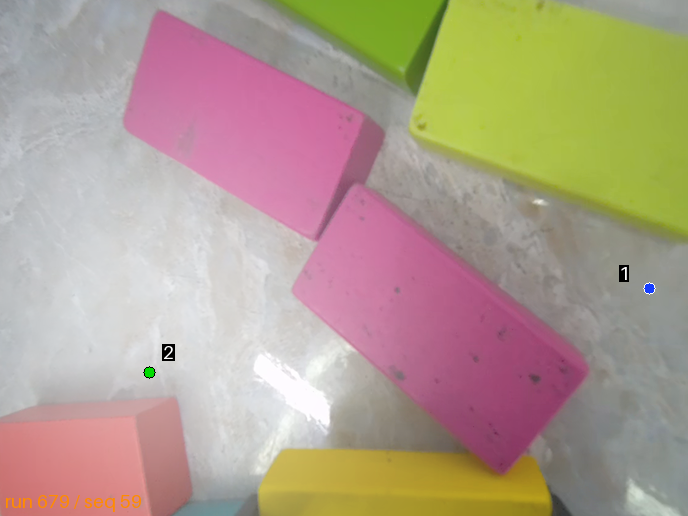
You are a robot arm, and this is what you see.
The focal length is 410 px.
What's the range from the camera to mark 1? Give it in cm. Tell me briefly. Close to 8.1 cm.
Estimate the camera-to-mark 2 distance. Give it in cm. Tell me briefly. Somewhere near 13.7 cm.
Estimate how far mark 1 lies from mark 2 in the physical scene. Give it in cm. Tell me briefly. Approximately 14.0 cm.
